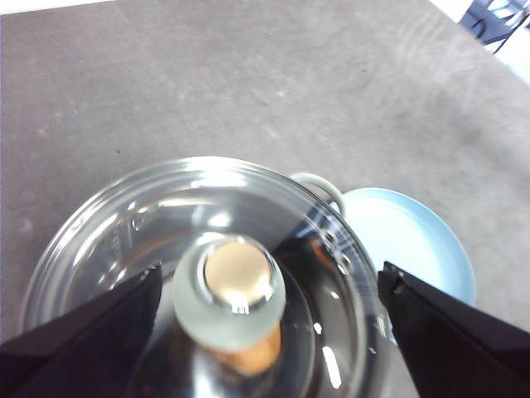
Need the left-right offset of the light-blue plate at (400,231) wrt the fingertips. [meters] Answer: It's 0.173 m to the right.
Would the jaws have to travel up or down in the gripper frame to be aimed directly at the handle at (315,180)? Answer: Move the gripper down.
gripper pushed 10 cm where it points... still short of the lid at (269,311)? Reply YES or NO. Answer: NO
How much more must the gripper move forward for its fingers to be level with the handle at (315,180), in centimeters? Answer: 23.2 cm from the fingertips.
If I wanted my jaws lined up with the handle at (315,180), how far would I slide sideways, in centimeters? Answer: About 4.3 cm to the right, I think.
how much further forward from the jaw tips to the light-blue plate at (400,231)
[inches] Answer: 13.5 in ahead.
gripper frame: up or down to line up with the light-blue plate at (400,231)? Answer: The gripper should go down.
